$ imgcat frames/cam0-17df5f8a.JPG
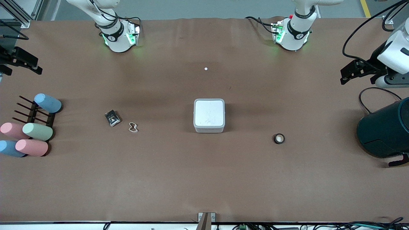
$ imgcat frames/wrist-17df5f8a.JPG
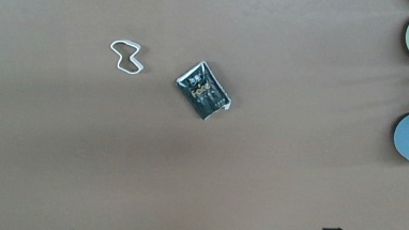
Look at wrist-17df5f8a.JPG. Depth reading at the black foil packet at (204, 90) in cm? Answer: approximately 63.4 centimetres
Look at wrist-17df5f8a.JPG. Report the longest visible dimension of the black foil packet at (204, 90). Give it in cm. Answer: approximately 7.6 centimetres
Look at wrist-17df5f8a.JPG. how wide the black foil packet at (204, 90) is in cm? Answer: approximately 5.3 centimetres
